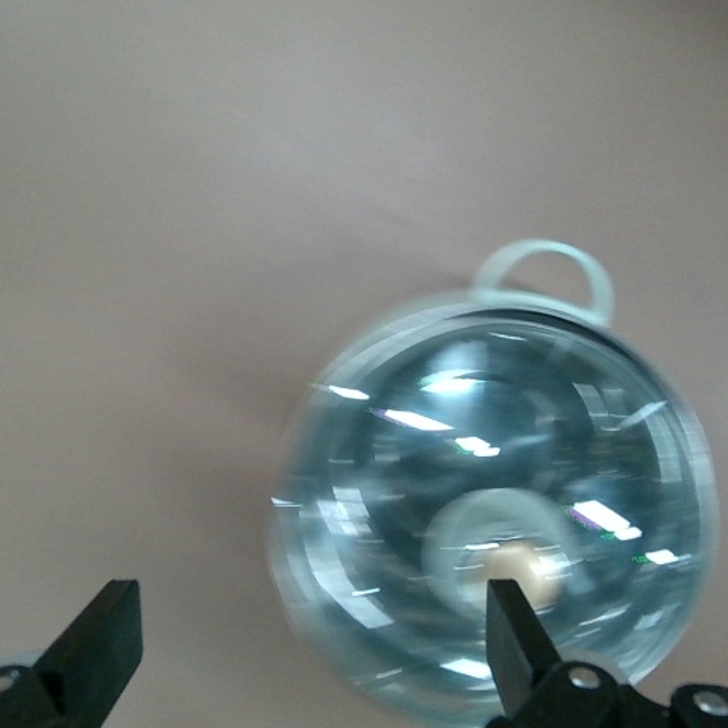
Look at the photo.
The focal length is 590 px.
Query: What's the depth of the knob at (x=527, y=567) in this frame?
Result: 29 cm.
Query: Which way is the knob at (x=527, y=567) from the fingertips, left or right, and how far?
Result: 10 cm to the right.
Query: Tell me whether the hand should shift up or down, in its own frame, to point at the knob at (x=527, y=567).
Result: Down.
